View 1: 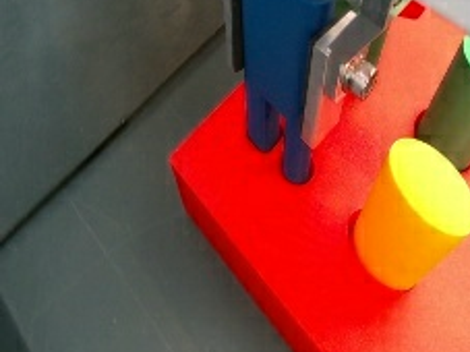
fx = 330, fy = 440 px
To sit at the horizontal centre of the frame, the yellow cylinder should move left.
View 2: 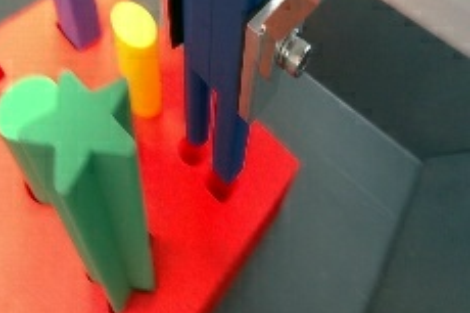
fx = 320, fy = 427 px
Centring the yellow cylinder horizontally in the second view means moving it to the right.
